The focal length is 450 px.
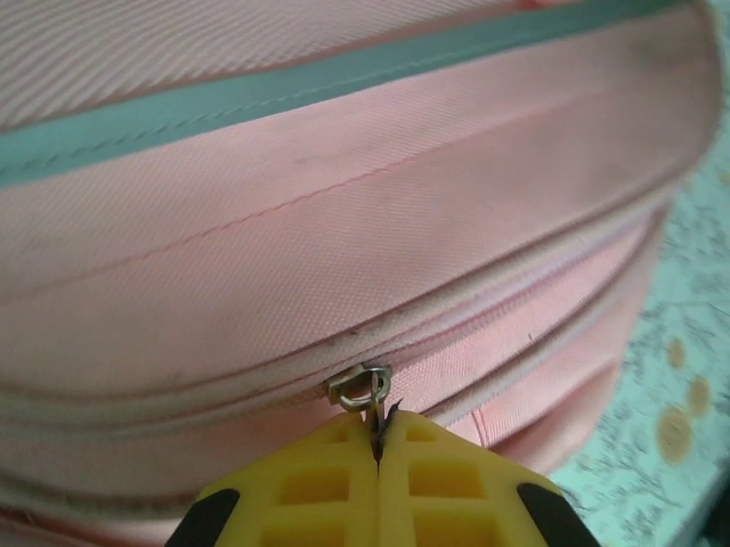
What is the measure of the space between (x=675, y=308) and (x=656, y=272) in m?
0.031

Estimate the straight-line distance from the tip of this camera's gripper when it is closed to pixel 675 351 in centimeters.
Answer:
30.7

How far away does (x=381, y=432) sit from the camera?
0.081m

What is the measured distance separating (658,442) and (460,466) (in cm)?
29.5

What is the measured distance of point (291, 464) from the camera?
0.234ft

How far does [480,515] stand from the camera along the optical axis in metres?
0.058

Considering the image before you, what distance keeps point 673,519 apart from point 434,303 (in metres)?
0.289

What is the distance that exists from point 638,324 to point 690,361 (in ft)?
0.205

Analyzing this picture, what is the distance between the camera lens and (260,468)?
0.069 meters

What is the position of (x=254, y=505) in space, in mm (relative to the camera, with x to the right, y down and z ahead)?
(-15, 31, 60)

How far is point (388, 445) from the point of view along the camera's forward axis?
0.076 metres

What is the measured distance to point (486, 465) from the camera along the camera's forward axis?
0.069 m

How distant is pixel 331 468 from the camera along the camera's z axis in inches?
2.80

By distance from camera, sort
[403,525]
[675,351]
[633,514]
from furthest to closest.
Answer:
[675,351] → [633,514] → [403,525]

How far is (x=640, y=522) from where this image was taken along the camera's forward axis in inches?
10.85

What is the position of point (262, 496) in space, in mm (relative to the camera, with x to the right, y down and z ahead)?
(-15, 31, 62)

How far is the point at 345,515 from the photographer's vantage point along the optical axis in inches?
2.30

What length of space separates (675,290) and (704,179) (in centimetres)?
10.4

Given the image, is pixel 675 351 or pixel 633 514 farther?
pixel 675 351

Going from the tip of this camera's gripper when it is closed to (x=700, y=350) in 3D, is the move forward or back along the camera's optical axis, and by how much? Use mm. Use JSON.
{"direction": "forward", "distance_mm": 230}

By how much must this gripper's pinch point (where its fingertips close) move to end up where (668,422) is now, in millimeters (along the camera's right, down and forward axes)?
(202, 66, 205)

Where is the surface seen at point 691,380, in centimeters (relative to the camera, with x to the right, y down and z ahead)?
(23.2, 7.6, 31.5)

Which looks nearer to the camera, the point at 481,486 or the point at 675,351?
the point at 481,486

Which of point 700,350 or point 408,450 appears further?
point 700,350

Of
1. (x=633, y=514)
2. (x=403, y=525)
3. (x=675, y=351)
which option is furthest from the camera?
(x=675, y=351)

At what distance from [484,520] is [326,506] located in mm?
21
